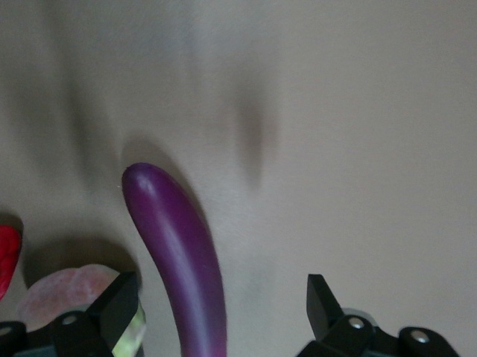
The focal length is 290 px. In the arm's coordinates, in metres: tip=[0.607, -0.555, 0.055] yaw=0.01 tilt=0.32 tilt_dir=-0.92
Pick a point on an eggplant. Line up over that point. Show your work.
Eggplant: pixel (179, 253)
Where the gripper would land: (213, 248)
Error right in the image ≈ -0.023 m
Error up in the image ≈ 0.009 m
Image right, in the arm's axes = (cos(yaw), sin(yaw)) = (cos(0.01), sin(0.01)) = (1.000, 0.010)
Image up, in the arm's axes = (-sin(yaw), cos(yaw)) = (-0.010, 1.000)
Move = error right · image right + error up · image up = -0.023 · (1.000, 0.010) + 0.009 · (-0.010, 1.000) = (-0.023, 0.009) m
New position = tip + move = (0.607, -0.555) + (-0.023, 0.009) = (0.584, -0.546) m
Distance to move = √((-0.023)² + 0.009²) = 0.025 m
Already lined up (within 0.02 m)? 0.025 ≥ 0.02, so no
